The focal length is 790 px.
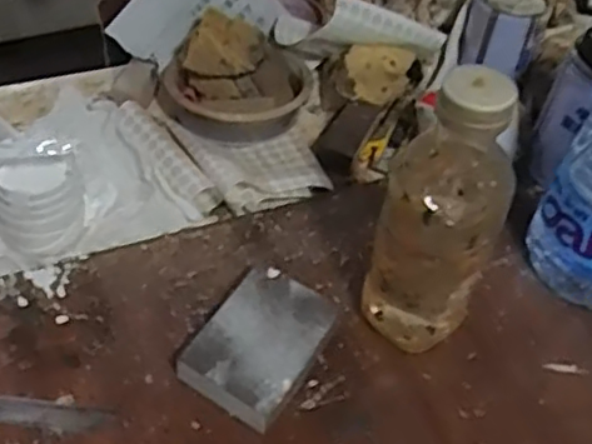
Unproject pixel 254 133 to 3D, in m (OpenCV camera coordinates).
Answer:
(-0.037, -0.080, 0.706)

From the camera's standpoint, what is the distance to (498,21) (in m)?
0.710

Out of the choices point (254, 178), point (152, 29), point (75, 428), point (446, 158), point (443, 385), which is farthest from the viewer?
point (152, 29)

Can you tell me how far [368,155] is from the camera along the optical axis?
718mm

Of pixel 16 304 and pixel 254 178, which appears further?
pixel 254 178

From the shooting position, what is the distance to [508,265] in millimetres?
635

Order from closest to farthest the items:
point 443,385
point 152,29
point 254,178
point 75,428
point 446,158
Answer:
point 446,158, point 75,428, point 443,385, point 254,178, point 152,29

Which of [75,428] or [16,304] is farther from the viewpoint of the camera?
[16,304]

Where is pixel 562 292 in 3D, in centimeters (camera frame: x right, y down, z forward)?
(20.3, 5.3, 61.9)

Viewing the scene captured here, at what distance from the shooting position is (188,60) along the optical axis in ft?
2.319

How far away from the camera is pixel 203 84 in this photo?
733 mm

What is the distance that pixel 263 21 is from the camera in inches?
30.80

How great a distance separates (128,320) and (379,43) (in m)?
0.345

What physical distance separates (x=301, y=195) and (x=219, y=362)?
18.7cm

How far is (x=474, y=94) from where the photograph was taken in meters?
0.422

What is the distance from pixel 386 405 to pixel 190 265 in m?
0.177

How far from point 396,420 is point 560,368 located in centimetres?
12.9

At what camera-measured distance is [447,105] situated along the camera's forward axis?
43.0cm

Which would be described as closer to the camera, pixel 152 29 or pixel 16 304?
pixel 16 304

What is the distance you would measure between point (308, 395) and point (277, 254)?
124mm

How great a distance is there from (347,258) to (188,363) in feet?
0.533

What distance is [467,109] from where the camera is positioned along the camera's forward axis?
42.0 centimetres

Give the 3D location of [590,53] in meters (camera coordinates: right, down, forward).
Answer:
(0.224, -0.129, 0.613)
